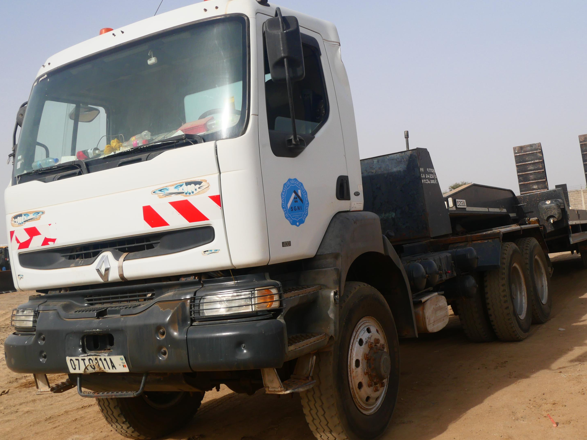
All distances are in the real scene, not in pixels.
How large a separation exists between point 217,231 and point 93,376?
130 centimetres

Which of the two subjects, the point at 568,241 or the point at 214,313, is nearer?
the point at 214,313

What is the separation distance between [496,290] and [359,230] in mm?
2937

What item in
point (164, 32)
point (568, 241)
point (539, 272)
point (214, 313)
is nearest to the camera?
point (214, 313)

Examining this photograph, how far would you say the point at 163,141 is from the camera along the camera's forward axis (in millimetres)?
3468

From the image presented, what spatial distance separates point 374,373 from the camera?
3.98m

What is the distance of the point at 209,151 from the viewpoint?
3272mm

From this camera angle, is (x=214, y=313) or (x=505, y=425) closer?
(x=214, y=313)

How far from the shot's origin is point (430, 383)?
5254 millimetres

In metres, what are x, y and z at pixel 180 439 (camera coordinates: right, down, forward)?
(-0.86, 1.68, 4.65)

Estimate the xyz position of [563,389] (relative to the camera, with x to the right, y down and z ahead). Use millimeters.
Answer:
(2120, 1332, 4509)

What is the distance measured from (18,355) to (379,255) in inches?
97.5

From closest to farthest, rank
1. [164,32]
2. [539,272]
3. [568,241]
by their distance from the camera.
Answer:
[164,32], [539,272], [568,241]

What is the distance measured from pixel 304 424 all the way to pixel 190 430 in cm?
98

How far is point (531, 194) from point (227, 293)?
7.33 metres

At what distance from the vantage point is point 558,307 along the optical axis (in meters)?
8.29

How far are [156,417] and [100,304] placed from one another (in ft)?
4.67

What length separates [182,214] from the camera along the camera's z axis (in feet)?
11.0

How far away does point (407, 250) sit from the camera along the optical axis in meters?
5.78

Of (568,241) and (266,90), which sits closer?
(266,90)

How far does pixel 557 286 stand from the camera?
1043 centimetres

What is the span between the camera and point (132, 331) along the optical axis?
3.31 m

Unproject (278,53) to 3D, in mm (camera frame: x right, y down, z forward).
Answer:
(-86, -972, 3379)
